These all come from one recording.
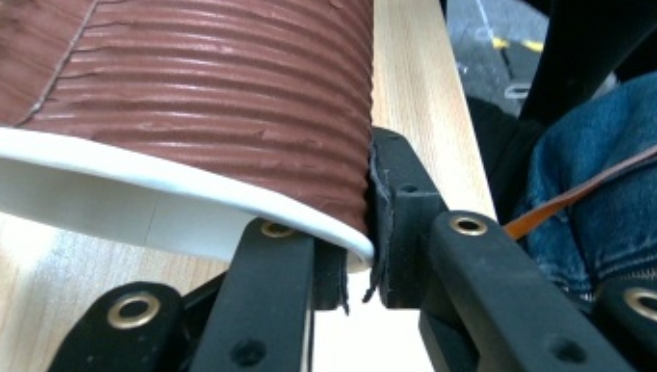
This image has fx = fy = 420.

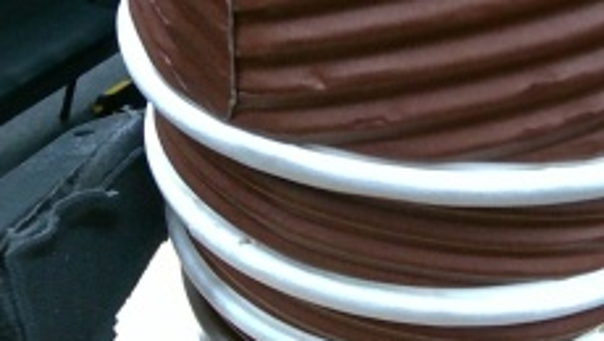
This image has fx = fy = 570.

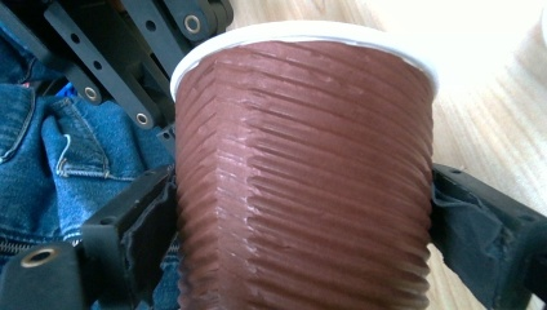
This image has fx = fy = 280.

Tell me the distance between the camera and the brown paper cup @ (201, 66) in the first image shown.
around 69 millimetres
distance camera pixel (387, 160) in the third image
around 63 millimetres
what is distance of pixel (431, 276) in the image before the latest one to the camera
around 56 millimetres
